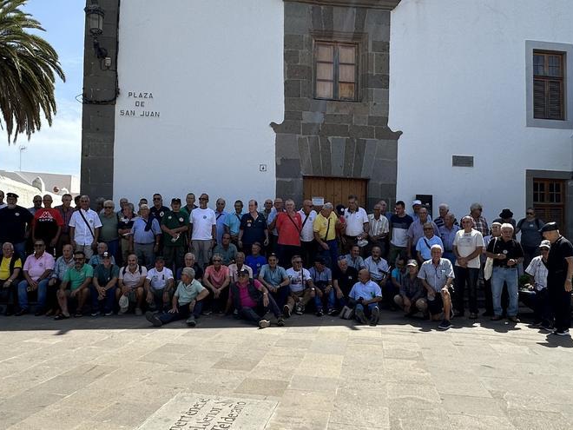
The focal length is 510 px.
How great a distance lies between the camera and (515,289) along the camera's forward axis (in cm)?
797

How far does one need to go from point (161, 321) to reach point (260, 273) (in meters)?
1.87

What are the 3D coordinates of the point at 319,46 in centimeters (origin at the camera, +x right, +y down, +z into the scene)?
(69, -354, 1073)

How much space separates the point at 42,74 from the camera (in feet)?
55.0

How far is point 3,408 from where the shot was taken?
364cm

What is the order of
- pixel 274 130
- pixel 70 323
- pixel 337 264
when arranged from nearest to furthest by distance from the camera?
1. pixel 70 323
2. pixel 337 264
3. pixel 274 130

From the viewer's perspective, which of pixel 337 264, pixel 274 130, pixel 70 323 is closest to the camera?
pixel 70 323

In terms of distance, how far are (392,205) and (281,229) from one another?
297cm

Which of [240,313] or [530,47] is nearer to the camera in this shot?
[240,313]

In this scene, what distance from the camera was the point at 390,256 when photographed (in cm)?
926

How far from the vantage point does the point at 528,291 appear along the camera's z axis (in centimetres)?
820

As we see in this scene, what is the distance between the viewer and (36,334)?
6.19 meters

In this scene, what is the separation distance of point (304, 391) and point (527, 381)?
214 cm

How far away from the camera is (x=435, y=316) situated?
7.74 meters

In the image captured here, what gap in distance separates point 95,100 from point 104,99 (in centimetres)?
19

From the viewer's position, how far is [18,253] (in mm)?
8092

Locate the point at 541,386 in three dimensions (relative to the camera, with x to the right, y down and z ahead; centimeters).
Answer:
(227, 153, 472)

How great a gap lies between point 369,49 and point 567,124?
463 cm

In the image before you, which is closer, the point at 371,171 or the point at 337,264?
the point at 337,264

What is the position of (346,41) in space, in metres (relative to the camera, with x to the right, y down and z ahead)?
(1.26, -3.65, 10.78)

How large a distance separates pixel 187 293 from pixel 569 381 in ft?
15.6

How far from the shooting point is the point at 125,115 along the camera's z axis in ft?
32.1
